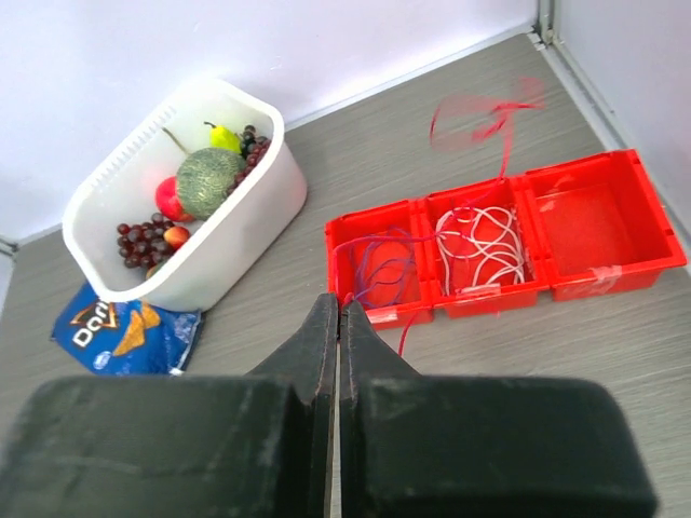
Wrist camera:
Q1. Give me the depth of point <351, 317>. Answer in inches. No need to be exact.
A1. approximately 5 in

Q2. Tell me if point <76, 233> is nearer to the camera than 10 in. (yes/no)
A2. no

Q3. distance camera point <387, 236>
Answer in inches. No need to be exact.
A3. approximately 23 in

